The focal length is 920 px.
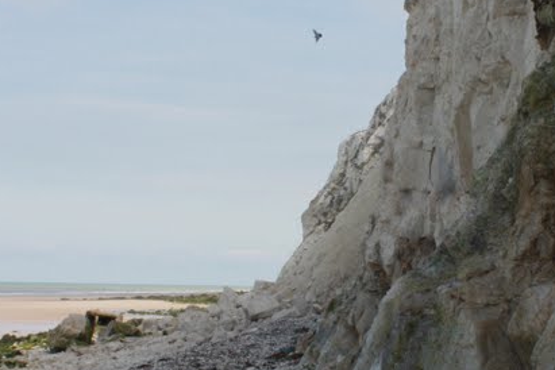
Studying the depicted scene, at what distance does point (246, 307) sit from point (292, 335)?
584cm

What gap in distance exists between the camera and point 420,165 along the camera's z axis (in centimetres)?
1824

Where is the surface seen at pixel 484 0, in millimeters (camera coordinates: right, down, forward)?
(3254, -2883, 14524)

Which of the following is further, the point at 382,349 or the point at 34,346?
the point at 34,346

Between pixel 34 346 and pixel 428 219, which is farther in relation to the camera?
pixel 34 346

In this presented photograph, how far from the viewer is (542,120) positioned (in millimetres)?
7059

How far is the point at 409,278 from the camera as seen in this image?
24.1ft

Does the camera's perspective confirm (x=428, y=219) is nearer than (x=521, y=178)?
No

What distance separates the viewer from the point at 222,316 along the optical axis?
2877 centimetres

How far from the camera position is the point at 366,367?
728cm

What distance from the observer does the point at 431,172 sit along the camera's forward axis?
54.8ft

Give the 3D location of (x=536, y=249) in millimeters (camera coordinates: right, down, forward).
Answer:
(1826, 451, 6384)

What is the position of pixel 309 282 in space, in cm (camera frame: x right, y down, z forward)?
(105, 312, 2925)

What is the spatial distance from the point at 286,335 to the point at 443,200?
877cm

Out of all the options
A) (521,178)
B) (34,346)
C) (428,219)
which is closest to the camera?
(521,178)

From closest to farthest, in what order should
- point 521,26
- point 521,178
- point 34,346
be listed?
point 521,178, point 521,26, point 34,346

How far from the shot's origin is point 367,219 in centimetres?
2788

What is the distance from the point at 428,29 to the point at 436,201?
4643 mm

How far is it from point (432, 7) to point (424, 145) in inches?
117

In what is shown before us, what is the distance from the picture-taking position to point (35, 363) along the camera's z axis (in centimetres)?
2344

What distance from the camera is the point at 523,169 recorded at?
22.4ft

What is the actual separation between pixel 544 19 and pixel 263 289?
2383cm

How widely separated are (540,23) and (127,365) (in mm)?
13330
